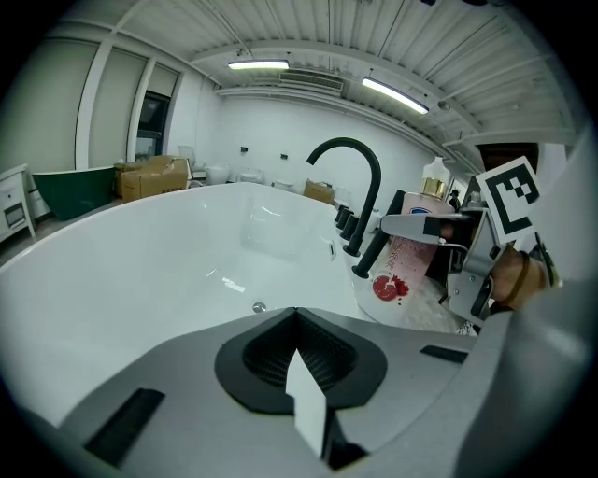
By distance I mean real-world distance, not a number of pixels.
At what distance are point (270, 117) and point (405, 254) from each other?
3.87m

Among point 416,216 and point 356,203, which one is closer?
point 416,216

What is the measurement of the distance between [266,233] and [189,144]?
130.52 inches

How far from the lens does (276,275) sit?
0.80 metres

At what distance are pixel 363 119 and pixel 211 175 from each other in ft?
11.76

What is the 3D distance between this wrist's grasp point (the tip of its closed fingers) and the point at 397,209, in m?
0.21

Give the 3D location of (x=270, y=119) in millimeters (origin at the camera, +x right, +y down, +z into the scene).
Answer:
(-558, -2812, 2649)

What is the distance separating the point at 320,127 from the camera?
255.8cm

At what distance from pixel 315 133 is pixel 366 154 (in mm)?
3231

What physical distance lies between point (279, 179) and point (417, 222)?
3296mm

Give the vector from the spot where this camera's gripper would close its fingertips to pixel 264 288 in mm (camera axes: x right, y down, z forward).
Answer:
(-160, 193, 583)

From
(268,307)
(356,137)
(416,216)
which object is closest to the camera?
(416,216)

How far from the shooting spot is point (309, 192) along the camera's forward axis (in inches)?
97.08

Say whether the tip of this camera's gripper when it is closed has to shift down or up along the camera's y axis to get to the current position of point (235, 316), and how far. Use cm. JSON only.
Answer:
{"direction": "down", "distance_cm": 25.9}

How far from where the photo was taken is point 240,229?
918mm

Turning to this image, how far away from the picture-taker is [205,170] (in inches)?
102.27

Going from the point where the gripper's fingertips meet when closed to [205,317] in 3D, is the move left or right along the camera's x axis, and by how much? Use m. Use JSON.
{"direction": "left", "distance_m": 0.363}

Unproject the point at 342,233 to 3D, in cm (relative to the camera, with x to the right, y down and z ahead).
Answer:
(15.1, -2.2, 43.1)

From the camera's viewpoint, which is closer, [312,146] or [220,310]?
[220,310]

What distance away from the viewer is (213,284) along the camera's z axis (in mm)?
607

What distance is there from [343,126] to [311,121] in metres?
0.70

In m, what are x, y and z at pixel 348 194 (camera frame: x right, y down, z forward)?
(1.184, -1.013, 2.875)

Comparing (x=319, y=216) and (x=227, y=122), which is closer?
(x=319, y=216)

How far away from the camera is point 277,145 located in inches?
113.06

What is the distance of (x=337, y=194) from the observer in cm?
290.5

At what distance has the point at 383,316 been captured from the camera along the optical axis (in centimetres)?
16.5

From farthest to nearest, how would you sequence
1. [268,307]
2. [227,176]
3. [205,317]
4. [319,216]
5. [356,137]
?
[227,176], [356,137], [319,216], [268,307], [205,317]
